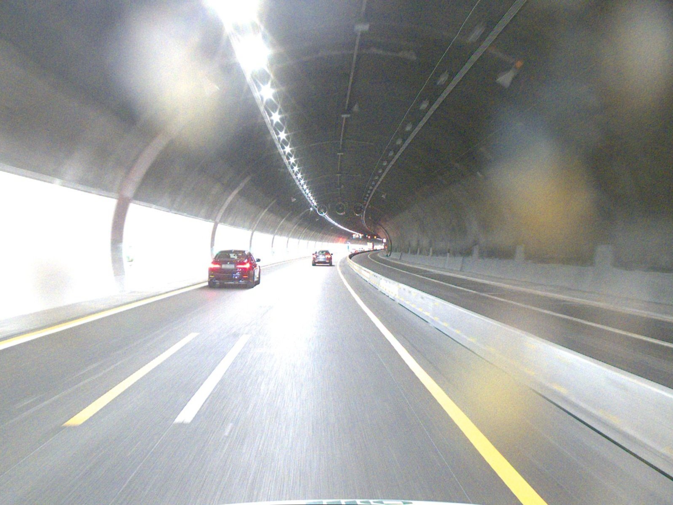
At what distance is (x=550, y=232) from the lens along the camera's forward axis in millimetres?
29174

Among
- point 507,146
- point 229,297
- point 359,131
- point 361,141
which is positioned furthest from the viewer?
point 361,141

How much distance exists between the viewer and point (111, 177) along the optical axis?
2086 cm

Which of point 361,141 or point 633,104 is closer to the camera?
point 633,104

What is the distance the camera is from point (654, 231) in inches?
797

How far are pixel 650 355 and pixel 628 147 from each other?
1149 centimetres

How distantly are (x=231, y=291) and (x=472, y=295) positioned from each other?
881 cm

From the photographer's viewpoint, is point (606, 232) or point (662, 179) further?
point (606, 232)

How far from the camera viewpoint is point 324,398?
7.11 m

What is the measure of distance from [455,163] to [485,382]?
101 feet

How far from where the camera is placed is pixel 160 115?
69.3ft

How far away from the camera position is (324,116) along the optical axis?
35189mm

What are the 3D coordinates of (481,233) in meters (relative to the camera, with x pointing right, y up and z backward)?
(8.94, 1.10, -41.98)

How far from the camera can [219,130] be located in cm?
2809

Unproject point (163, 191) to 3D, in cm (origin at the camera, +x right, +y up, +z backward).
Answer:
(-701, 238, -2746)

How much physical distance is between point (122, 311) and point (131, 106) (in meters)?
5.66

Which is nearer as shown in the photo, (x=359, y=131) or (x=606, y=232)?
(x=606, y=232)

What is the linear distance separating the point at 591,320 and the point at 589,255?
35.0 ft

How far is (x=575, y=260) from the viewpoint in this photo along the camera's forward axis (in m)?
26.2

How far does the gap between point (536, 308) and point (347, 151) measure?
3132 centimetres

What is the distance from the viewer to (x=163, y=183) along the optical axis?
26834 mm

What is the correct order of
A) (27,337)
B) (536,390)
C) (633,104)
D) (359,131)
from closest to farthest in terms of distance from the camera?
(536,390)
(27,337)
(633,104)
(359,131)

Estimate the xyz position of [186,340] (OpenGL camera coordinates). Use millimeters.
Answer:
(-2561, -1424, -11544)
